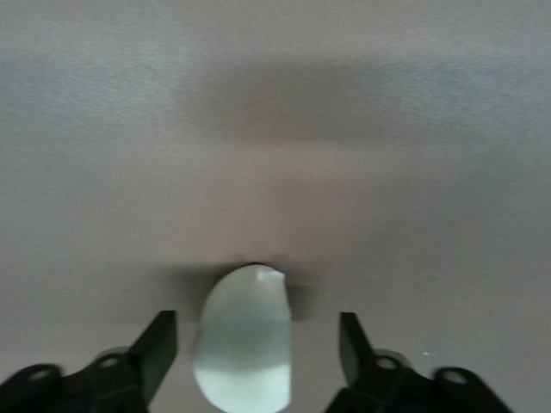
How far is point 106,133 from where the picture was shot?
0.14m

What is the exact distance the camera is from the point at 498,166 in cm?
15.4

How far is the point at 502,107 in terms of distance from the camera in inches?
5.72

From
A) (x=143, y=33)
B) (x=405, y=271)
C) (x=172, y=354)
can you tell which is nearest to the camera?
(x=143, y=33)

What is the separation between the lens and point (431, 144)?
14.9cm

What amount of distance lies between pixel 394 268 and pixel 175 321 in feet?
0.36

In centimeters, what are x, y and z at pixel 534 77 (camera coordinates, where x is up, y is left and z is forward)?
(5.7, -11.0, 14.2)

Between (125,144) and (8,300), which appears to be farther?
(8,300)

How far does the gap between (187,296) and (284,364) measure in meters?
0.06

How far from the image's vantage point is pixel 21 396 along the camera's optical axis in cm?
9.4

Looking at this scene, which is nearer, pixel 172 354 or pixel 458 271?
pixel 172 354

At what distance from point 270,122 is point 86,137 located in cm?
7.9

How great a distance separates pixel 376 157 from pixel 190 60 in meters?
0.09

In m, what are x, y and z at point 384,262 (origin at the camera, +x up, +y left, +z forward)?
(-0.027, -0.054, 0.168)

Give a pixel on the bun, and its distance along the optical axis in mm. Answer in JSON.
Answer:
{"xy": [243, 345], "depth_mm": 134}

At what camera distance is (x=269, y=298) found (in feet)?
0.46

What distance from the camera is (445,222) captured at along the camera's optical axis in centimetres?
16.2

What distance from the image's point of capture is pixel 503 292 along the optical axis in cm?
17.8
